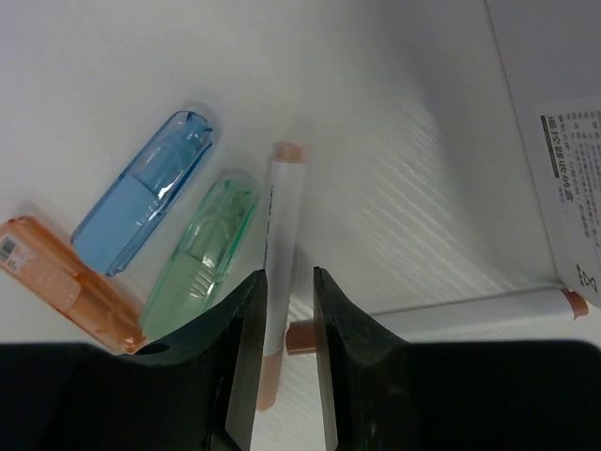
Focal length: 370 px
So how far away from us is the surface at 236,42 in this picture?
~14.5 centimeters.
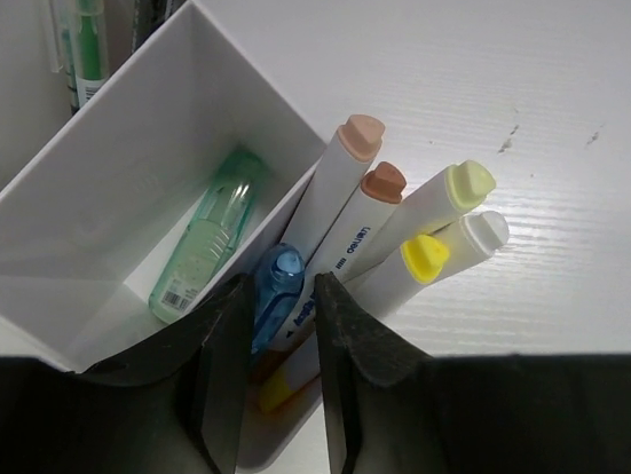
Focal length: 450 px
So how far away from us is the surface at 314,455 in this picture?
~20.4 centimeters.
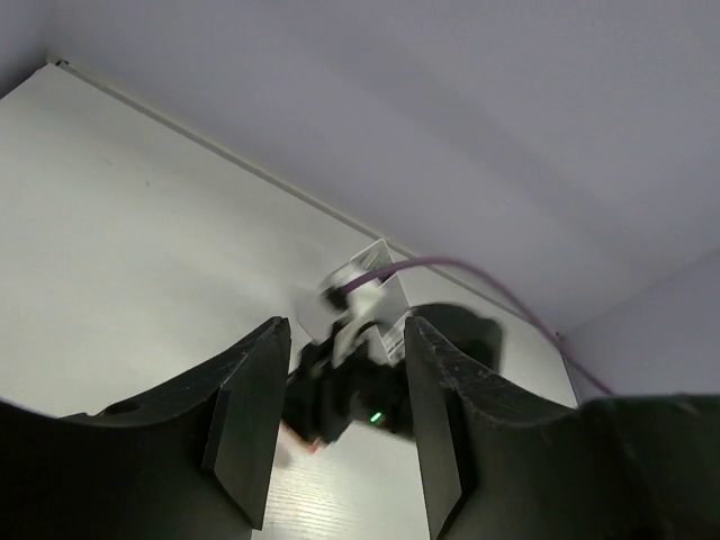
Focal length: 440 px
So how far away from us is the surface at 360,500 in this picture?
~50.0 centimeters.
